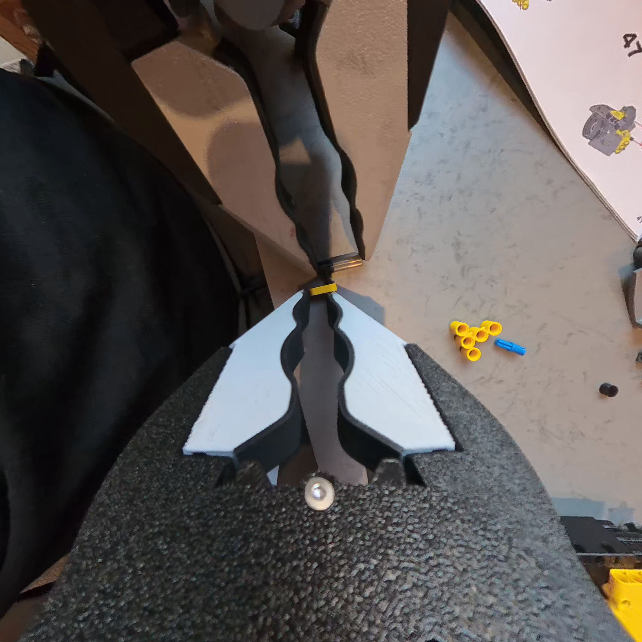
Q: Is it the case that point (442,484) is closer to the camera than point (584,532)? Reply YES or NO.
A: YES.
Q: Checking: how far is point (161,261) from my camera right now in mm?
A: About 170 mm.
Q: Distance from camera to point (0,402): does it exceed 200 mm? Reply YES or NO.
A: NO.
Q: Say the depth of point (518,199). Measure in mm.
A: About 147 mm.
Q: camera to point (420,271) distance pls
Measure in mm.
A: About 153 mm.
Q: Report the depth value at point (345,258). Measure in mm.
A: About 150 mm.
